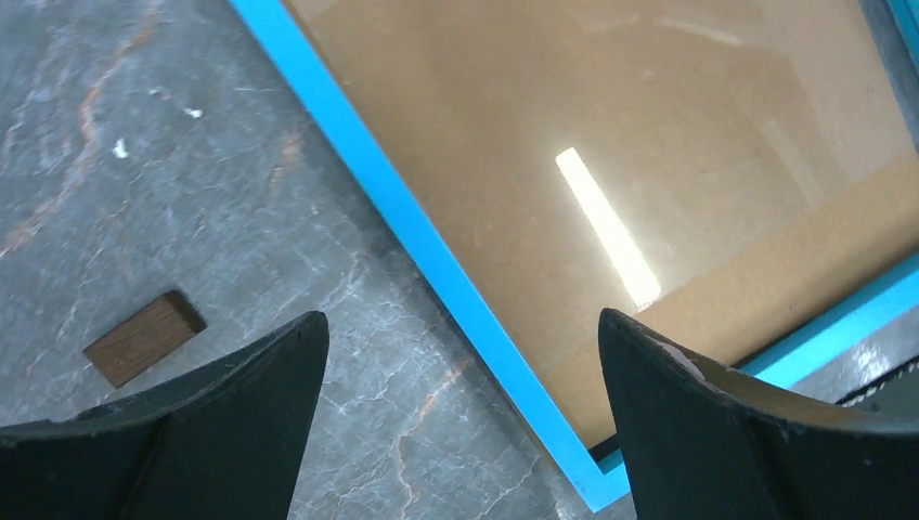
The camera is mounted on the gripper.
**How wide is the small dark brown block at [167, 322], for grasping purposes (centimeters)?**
3 centimeters

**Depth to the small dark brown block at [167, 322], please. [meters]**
0.27 meters

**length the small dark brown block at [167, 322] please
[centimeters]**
6 centimeters

